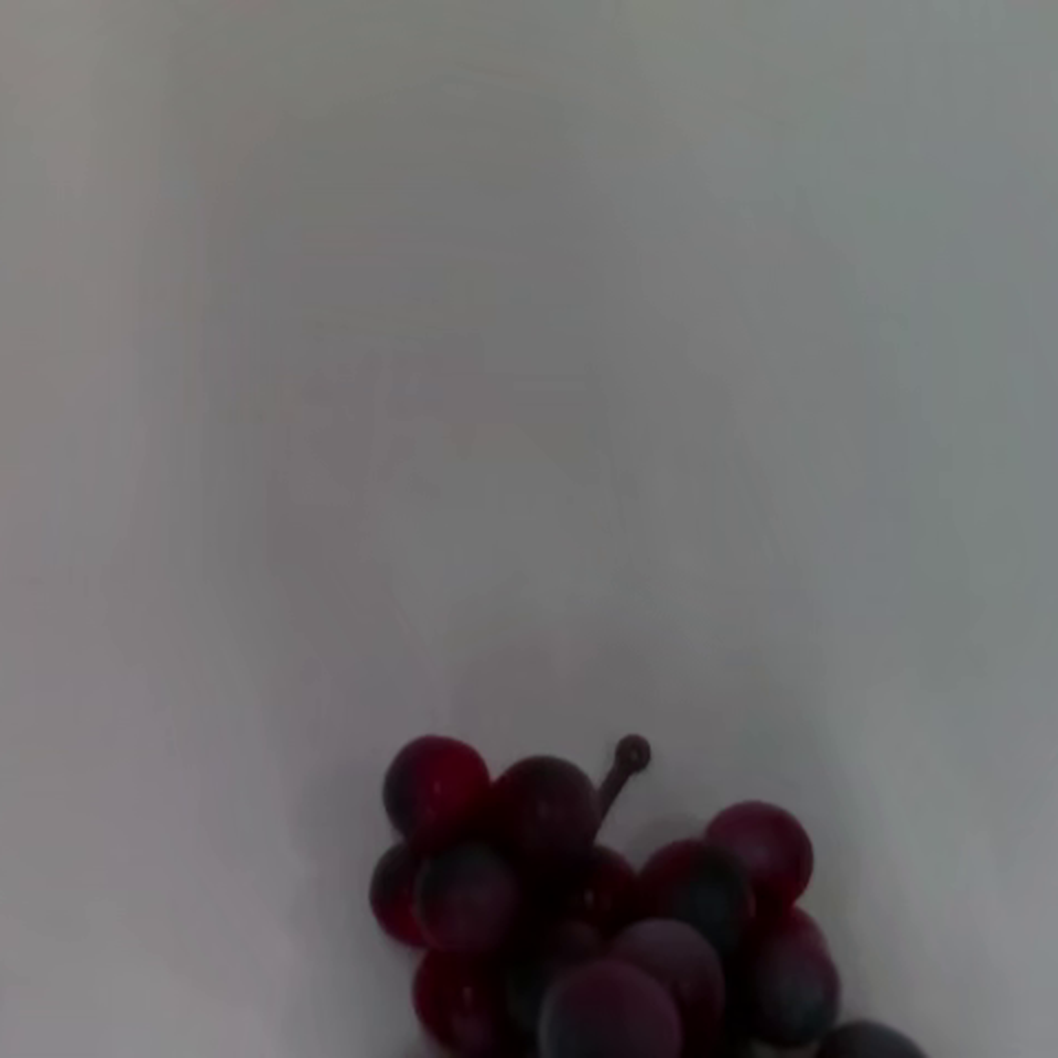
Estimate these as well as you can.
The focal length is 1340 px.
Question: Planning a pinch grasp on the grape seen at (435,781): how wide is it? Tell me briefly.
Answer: The true width of the grape seen at (435,781) is 17 mm.

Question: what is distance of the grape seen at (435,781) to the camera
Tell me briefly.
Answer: The depth of the grape seen at (435,781) is 216 mm.

